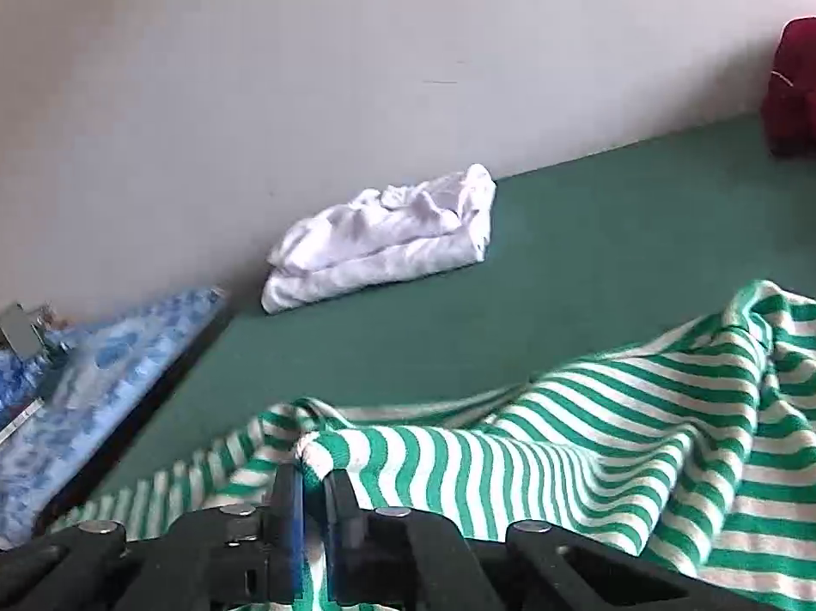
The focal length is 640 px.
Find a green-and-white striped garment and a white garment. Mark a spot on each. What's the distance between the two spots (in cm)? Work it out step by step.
Green-and-white striped garment: pixel (794, 452), depth ≈ 23.8 cm
White garment: pixel (384, 235), depth ≈ 63.8 cm
Gap across the image ≈ 22.1 cm
Depth gap = 63.8 - 23.8 = 40.0 cm
Distance = √(gap across the image² + depth gap²) = √(22.1² + 40.0²) = 45.7 cm
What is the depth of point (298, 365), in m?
0.57
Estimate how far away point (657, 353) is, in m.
0.32
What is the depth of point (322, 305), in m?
0.65
